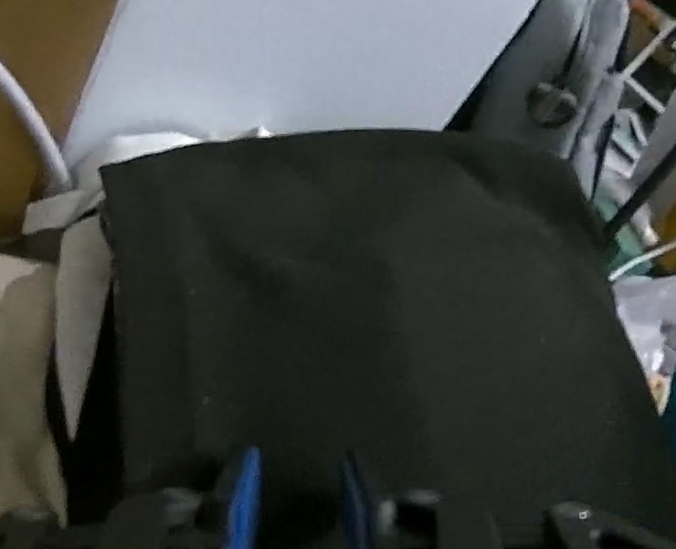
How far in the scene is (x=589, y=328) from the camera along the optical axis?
0.931ft

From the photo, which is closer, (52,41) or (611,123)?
(52,41)

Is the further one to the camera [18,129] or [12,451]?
[18,129]

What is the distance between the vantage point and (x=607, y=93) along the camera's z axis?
1.339 feet

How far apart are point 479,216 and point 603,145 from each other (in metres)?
0.22

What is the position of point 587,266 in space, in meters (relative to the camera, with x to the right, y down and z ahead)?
(0.124, -0.005, 0.319)

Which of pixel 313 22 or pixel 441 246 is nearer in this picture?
pixel 441 246

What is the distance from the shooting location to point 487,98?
40.9 centimetres

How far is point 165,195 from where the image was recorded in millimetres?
219

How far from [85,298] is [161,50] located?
11.8 centimetres

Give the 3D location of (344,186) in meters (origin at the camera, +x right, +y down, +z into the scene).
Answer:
(0.003, -0.034, 0.262)

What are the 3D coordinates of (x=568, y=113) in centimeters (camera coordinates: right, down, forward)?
(14.4, -10.1, 39.5)

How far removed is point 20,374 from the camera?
0.25m

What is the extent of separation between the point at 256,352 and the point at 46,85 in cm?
16.8

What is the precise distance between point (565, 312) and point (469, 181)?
0.244ft

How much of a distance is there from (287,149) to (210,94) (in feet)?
0.23

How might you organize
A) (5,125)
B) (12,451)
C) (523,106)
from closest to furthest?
(12,451), (5,125), (523,106)

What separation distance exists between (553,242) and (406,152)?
0.273 ft

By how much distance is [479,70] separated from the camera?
1.179 feet

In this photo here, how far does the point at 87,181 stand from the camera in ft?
0.96

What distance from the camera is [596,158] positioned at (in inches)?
18.07

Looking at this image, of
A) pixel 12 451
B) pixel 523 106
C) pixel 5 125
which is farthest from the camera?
pixel 523 106

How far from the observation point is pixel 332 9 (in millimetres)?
303
